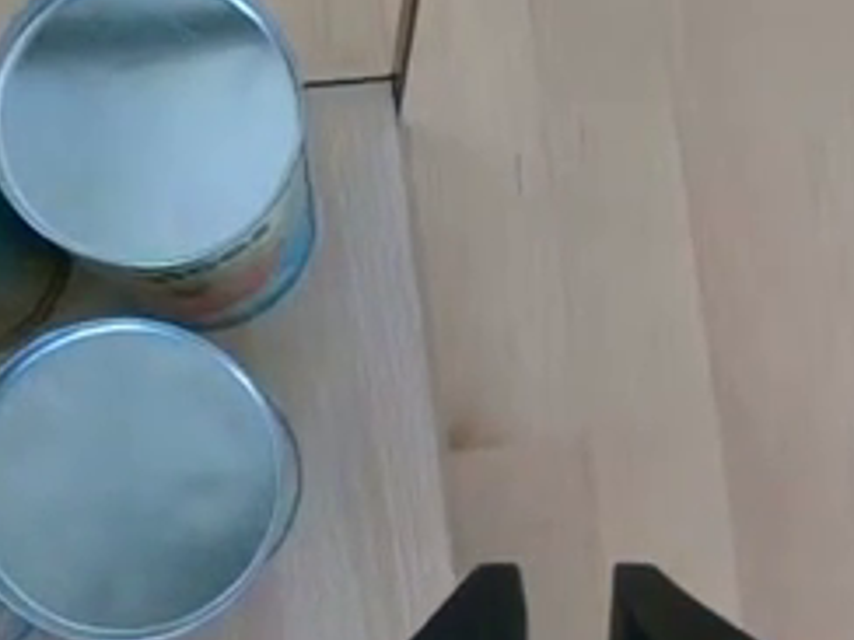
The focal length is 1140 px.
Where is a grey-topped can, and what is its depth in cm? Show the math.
Pixel: (131, 477)
Endpoints: (2, 600), (237, 365)
Apparent size = √((237 − 2)² + (600 − 365)²) = 332 px
Real size ≈ 6.9 cm
Distance from the camera = focal length × real size ÷ apparent size = 1140 × 6.9 ÷ 332 = 23.7 cm
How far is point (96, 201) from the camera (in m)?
0.242
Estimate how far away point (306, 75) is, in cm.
38.8
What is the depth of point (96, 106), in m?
0.243
